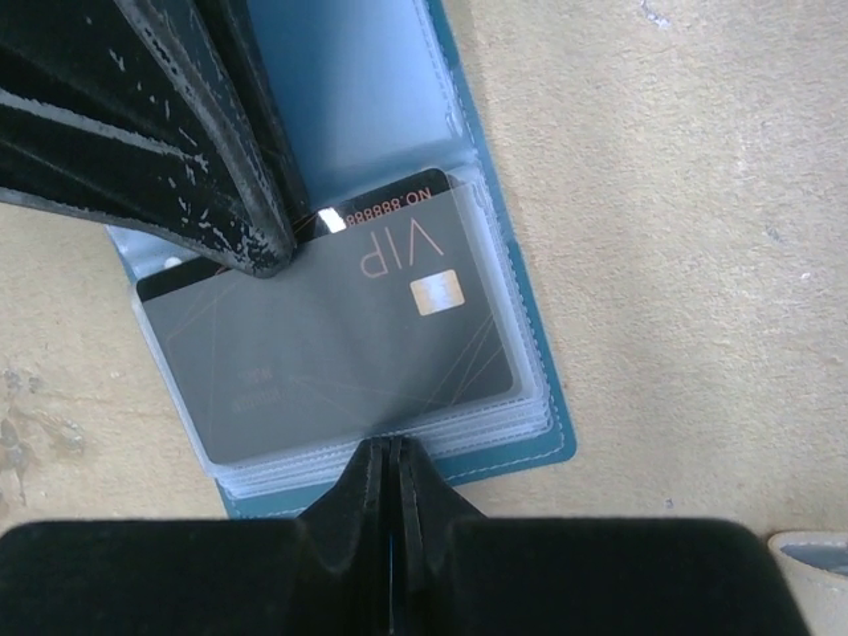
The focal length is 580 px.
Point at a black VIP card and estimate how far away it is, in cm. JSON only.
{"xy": [333, 350], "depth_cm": 14.3}
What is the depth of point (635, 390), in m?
0.14
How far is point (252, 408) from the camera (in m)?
0.15
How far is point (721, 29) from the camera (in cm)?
12.1
